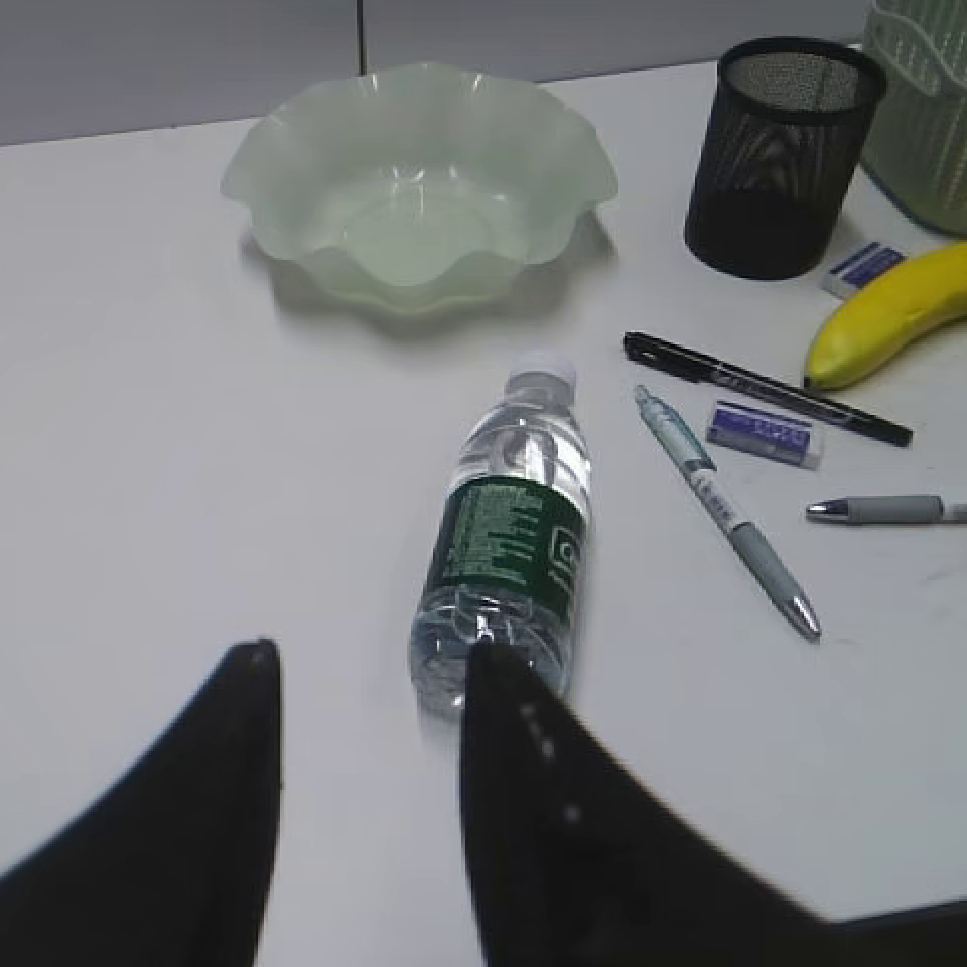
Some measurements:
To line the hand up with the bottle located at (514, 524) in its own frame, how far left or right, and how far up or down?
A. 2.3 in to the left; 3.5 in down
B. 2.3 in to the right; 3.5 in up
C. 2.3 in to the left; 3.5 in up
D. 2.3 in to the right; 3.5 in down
D. 2.3 in to the right; 3.5 in down
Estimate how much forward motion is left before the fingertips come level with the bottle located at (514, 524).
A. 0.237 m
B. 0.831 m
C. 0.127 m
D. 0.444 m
A. 0.237 m
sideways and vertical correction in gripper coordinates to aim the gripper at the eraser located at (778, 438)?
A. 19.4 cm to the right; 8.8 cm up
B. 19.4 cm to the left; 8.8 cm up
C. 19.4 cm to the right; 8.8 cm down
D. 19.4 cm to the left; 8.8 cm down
C. 19.4 cm to the right; 8.8 cm down
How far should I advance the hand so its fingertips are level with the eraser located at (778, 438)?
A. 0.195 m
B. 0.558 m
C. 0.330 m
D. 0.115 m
C. 0.330 m
